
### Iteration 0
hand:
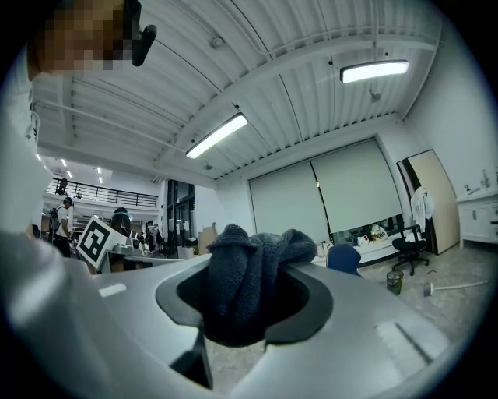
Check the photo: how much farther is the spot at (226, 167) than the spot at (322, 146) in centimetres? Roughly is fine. 103 cm

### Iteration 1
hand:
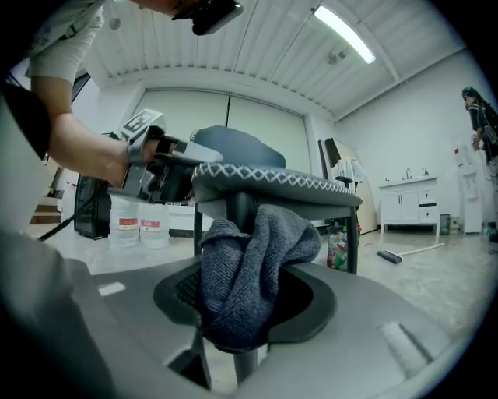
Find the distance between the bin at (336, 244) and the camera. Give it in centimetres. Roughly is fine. 63 cm
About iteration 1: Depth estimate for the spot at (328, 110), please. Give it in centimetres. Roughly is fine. 239 cm

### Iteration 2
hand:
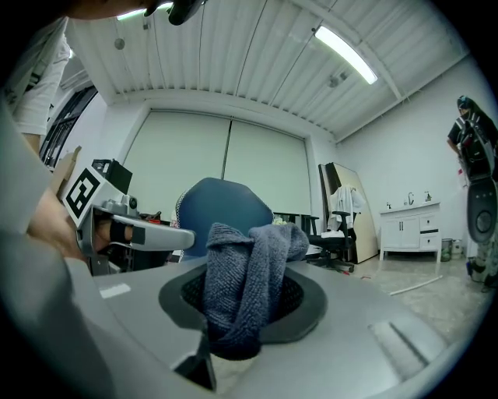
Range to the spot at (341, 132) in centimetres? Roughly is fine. 246 cm
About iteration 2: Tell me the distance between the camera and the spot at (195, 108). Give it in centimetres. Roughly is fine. 196 cm
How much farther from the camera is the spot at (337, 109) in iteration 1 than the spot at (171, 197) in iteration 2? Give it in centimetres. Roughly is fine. 61 cm
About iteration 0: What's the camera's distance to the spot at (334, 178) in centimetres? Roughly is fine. 237 cm
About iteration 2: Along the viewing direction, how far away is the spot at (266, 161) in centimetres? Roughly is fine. 221 cm
